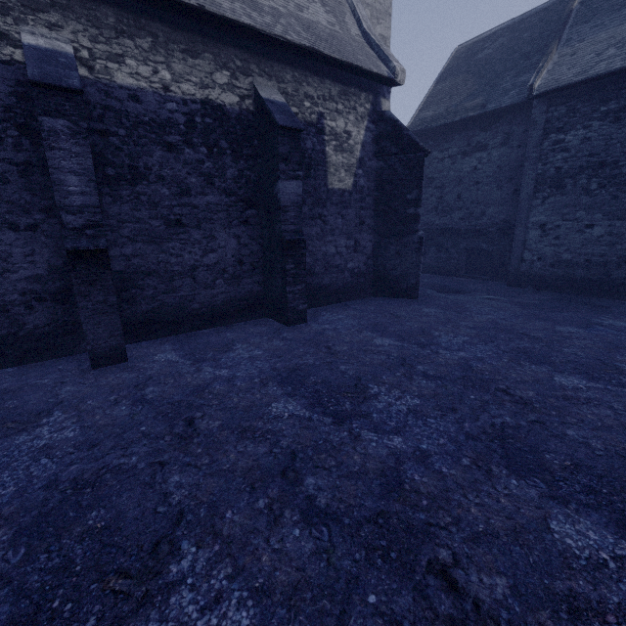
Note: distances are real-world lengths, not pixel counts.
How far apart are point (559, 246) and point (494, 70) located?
28.2ft

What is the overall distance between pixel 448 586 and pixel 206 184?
811 cm

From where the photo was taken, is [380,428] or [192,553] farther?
[380,428]

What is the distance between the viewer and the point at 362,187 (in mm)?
10367

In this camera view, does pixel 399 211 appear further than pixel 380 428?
Yes

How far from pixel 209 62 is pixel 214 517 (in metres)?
8.71

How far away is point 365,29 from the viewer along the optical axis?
10.1 metres

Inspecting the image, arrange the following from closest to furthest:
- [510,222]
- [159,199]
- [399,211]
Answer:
1. [159,199]
2. [399,211]
3. [510,222]

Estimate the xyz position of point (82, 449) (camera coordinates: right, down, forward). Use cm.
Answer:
(-277, 164, 377)

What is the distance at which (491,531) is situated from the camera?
105 inches

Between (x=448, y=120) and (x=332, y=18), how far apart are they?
23.3 feet

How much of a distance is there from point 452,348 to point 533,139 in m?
10.2

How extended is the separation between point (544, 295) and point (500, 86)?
29.4 ft

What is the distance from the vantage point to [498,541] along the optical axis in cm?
258

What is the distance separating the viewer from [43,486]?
3.22m

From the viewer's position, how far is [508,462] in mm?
3439

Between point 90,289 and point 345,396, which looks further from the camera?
point 90,289

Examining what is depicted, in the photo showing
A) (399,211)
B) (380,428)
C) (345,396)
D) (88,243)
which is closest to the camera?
(380,428)

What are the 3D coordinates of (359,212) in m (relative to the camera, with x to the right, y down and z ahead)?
(1.56, -3.37, 10.52)

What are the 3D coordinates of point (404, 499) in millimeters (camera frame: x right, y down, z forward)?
(875, 1782, 2994)

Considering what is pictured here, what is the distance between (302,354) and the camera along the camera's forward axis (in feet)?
21.2

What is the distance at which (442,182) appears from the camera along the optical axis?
15.4 metres

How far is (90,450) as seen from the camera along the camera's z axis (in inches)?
147
